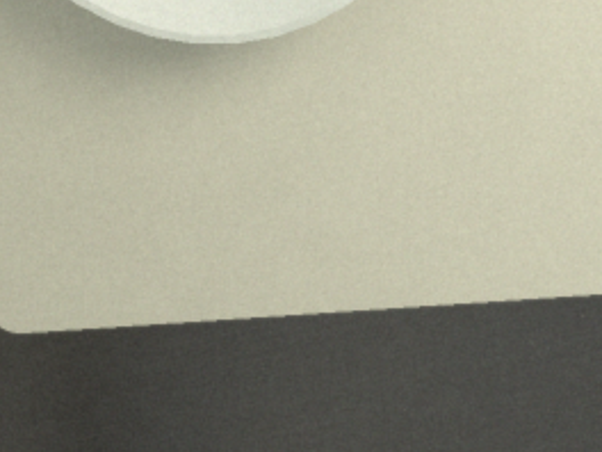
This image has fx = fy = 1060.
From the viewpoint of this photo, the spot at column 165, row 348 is 17.7 inches away.
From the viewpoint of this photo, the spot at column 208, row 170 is 15.9 inches away.
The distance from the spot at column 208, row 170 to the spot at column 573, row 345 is 6.7 inches.
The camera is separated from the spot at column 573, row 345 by 17.4 inches.
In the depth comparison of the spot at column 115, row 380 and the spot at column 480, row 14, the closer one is the spot at column 480, row 14.
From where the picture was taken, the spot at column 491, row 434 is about 18.5 inches away.
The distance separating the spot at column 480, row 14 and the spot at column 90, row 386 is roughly 9.1 inches.
